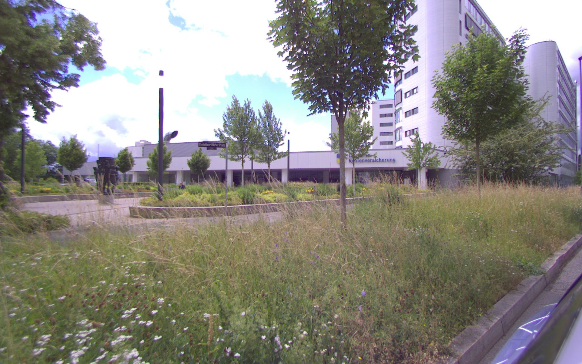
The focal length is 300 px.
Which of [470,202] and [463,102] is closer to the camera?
[470,202]

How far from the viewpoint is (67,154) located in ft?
99.9

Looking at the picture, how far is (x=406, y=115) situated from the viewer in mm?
52434

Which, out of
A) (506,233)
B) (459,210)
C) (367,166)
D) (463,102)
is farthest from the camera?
(367,166)

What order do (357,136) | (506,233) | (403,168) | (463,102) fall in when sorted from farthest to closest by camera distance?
1. (403,168)
2. (357,136)
3. (463,102)
4. (506,233)

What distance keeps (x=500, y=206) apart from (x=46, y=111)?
1501cm

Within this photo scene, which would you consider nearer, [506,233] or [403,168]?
[506,233]

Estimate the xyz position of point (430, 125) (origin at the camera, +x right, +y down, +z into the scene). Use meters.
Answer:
(22.00, -7.84, 46.28)

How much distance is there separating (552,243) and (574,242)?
1.22m

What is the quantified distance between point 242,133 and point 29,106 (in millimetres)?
11844

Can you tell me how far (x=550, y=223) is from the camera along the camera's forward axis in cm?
762

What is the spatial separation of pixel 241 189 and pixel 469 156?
14.8 metres

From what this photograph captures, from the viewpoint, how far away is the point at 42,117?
37.0 feet

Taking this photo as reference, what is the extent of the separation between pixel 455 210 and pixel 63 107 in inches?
555

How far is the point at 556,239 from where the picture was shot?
670cm

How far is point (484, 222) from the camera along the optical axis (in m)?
6.82

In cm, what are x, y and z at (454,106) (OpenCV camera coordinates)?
(676, -279, 1213)

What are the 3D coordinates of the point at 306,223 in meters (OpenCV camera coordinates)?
(0.46, 1.07, 7.37)

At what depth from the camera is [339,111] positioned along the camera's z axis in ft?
19.3

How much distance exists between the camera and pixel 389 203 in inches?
345

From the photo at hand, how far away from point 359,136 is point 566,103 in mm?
82402

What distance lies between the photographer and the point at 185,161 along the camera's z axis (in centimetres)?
5140

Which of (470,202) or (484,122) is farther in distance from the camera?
(484,122)
